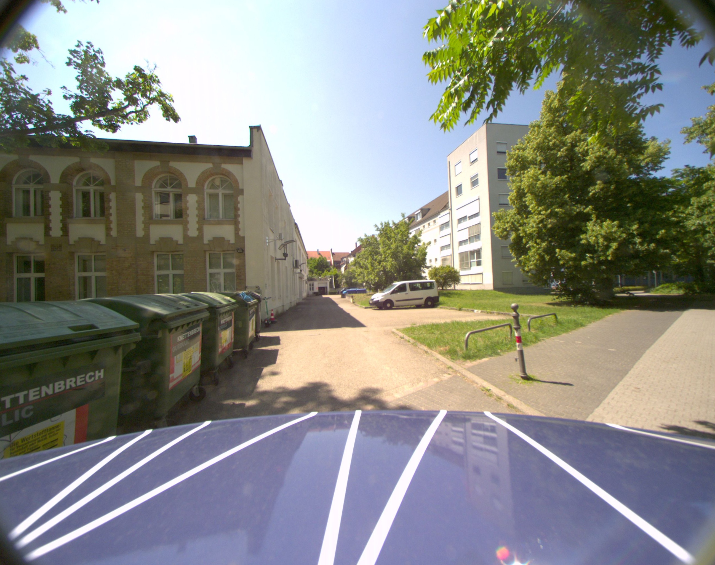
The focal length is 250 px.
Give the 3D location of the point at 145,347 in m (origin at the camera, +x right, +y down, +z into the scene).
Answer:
(-1.97, 0.57, 2.32)

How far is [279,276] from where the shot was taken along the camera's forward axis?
15823 mm

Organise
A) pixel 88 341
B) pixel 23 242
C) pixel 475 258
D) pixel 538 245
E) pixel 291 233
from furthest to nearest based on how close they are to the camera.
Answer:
pixel 475 258 > pixel 291 233 > pixel 538 245 > pixel 23 242 > pixel 88 341

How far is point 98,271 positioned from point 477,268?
110 feet

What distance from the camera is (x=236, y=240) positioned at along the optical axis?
36.2ft

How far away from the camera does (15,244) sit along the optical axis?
974cm

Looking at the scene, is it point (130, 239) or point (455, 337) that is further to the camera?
point (130, 239)

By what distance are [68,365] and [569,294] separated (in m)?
19.4

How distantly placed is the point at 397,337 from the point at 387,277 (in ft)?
65.2

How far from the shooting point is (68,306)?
33.2ft

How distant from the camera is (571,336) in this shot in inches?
276

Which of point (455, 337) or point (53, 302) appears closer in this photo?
point (455, 337)

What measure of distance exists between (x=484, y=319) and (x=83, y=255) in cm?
1685

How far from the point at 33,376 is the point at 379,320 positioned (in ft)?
35.5

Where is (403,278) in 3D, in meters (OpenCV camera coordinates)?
(4.47, -0.71, 25.30)

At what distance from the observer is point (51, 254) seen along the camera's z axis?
10.0m

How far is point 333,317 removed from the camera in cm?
1364

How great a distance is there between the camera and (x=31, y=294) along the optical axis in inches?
397

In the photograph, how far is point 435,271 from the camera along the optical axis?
31456mm

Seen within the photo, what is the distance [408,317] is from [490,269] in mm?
21176

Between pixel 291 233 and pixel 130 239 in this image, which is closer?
pixel 130 239

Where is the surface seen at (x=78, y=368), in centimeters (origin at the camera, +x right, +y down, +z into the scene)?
(-177, 52, 158)

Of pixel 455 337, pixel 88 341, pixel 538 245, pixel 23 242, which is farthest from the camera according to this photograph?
pixel 538 245
